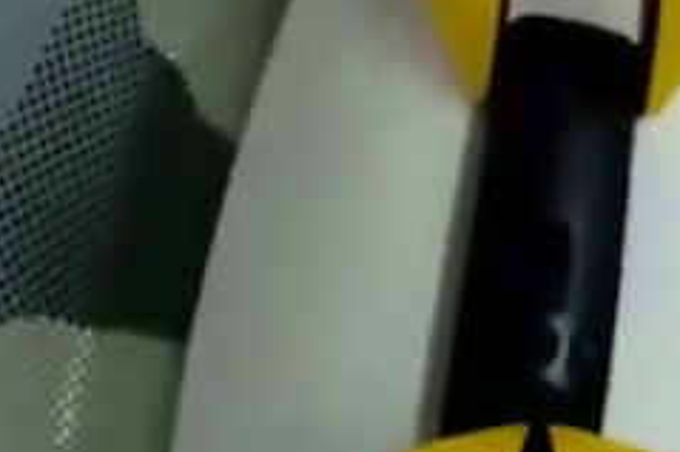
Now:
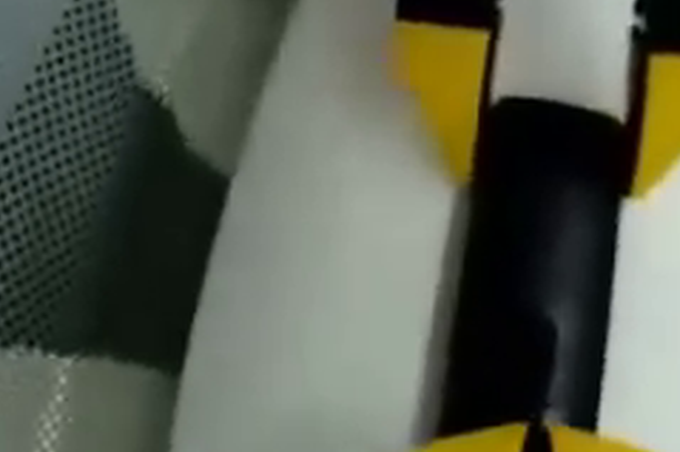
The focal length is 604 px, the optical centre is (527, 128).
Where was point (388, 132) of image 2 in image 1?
[403, 62]
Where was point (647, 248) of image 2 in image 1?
[660, 178]
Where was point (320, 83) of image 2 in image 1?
[336, 17]
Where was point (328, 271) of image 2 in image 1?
[342, 198]
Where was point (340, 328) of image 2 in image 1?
[352, 254]
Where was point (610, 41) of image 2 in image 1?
out of view
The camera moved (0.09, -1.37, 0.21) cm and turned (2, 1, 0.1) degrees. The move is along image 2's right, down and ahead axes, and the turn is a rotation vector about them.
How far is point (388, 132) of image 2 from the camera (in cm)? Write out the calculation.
Same point in image 1: (403, 62)
Lens distortion: small
Without the rotation = (403, 62) rotated by (-2, -1, -0.1) degrees = (392, 83)
Shift in y = 83 - 132 = -49 px
Pixels from centre = 83 - 128 = -45 px
Depth = (focal length × move down - pixels from centre × move ahead) / shift = (604 × (-1.37) - (-45) × 0.21) / (-49) = (-827.48 - (-9.45)) / (-49) = -818.03 / (-49) = 16.7 cm
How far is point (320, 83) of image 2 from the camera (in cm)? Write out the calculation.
Same point in image 1: (336, 17)
Lens distortion: too large to triangulate
Estimated depth ≈ 16.7 cm
